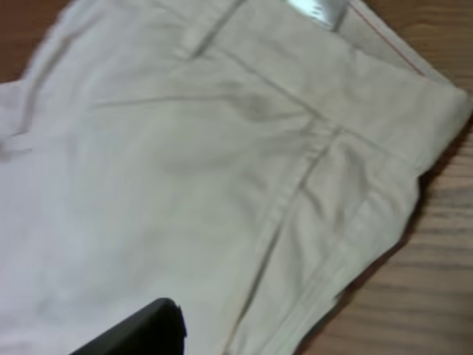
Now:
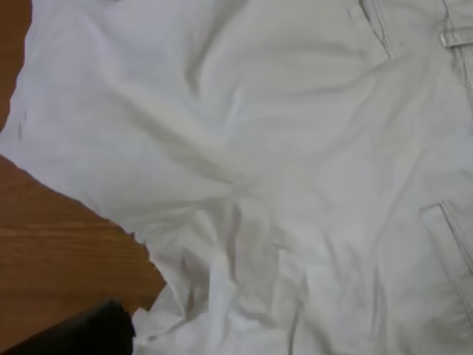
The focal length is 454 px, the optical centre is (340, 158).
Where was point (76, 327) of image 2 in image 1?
on the gripper
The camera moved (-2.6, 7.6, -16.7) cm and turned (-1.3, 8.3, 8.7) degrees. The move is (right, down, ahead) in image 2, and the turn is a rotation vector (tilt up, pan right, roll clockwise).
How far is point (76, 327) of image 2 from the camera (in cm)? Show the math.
In image 1: it moves with the camera, so can't triangulate
Estimated depth ≈ 7.7 cm
